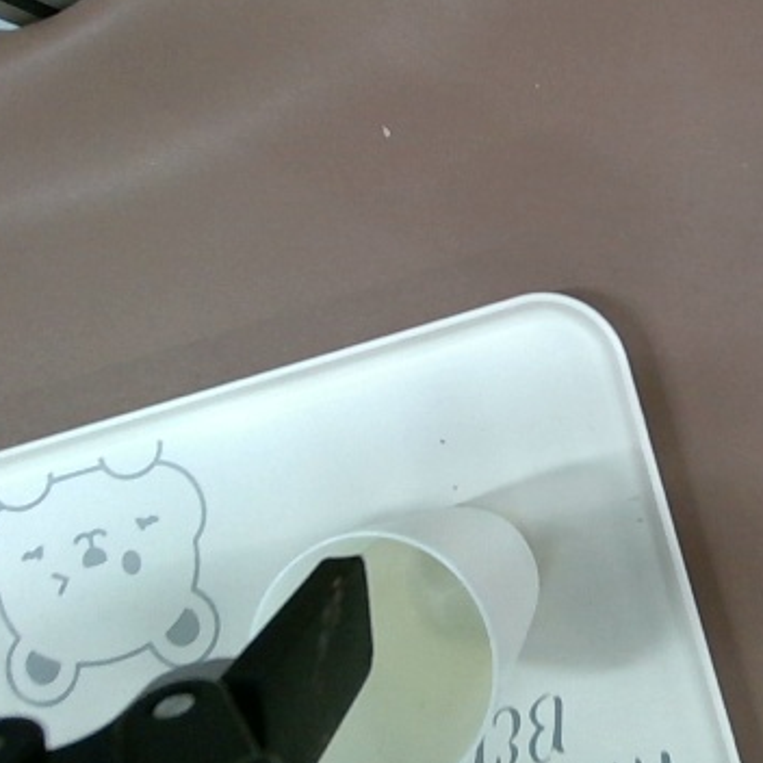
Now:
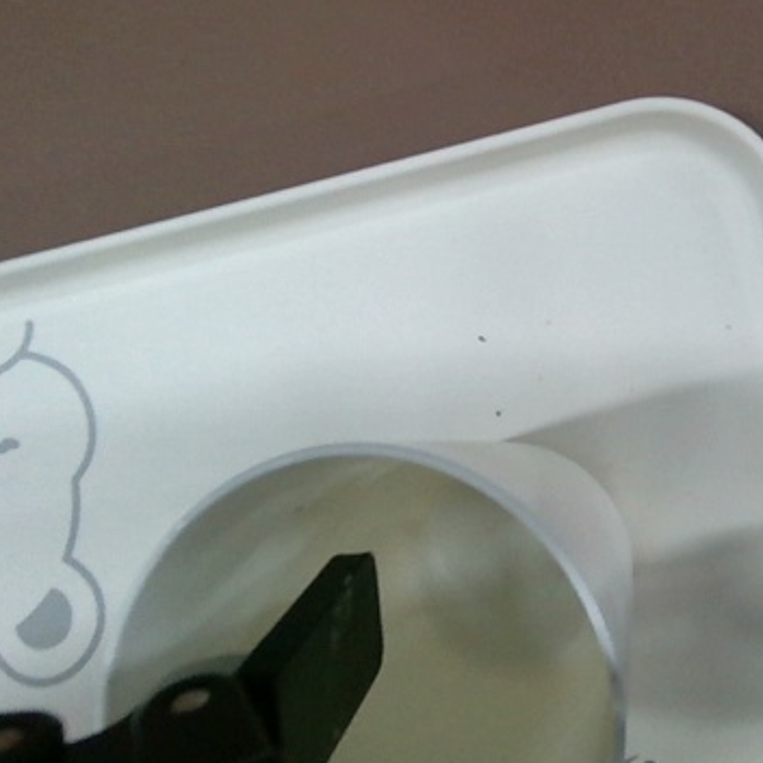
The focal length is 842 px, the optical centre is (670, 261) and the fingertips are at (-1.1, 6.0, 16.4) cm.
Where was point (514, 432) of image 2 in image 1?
[464, 499]
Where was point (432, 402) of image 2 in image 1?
[413, 482]
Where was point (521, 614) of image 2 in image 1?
[472, 608]
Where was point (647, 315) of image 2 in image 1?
[541, 423]
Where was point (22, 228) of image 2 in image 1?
[150, 382]
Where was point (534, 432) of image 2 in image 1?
[475, 499]
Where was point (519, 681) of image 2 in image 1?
[471, 649]
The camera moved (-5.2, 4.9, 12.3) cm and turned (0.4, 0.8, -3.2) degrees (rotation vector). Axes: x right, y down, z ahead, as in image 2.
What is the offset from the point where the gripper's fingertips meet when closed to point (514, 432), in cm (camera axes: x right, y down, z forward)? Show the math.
Match in image 1: (464, 499)
Lens distortion: small
Corrected for the turn = (464, 499) rotated by (-0.4, -0.8, 3.2) degrees = (438, 494)
Disparity in x = 438 - 514 = -76 px
Pixels from centre = 438 - 670 = -232 px
Depth = (focal length · move right - pixels from centre · move ahead) / disparity = (842 · (-5.2) - (-232) · 12.3) / (-76) = (-4378.4 - (-2853.6)) / (-76) = -1524.8 / (-76) = 20.1 cm
Right of the camera = (x - centre x) · depth / focal length = (514 - 670) · 20.1 / 842 = -3.7 cm
Down from the camera = (y - centre y) · depth / focal length = (432 - 261) · 20.1 / 842 = 4.1 cm
Offset = (right, down, depth) - fingertips = (-3.7, 4.1, 20.1) - (-1.1, 6.0, 16.4) = (-2.6, -1.9, 3.7) cm
Would closing now pinch that exact spot? no
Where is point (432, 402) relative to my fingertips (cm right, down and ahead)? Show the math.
Match in image 1: (413, 482)
Lens distortion: small
Corrected for the turn = (413, 482) rotated by (-0.4, -0.8, 3.2) degrees = (387, 474)
Disparity in y = 474 - 402 = 72 px
Pixels from centre = 474 - 261 = 213 px
Depth = (focal length · move down - pixels from centre · move ahead) / disparity = (842 · 4.9 - 213 · 12.3) / 72 = (4125.8 - 2619.9) / 72 = 1505.9 / 72 = 20.9 cm
Right of the camera = (x - centre x) · depth / focal length = (432 - 670) · 20.9 / 842 = -5.9 cm
Down from the camera = (y - centre y) · depth / focal length = (402 - 261) · 20.9 / 842 = 3.5 cm
Offset = (right, down, depth) - fingertips = (-5.9, 3.5, 20.9) - (-1.1, 6.0, 16.4) = (-4.8, -2.5, 4.5) cm
Would closing now pinch that exact spot? no
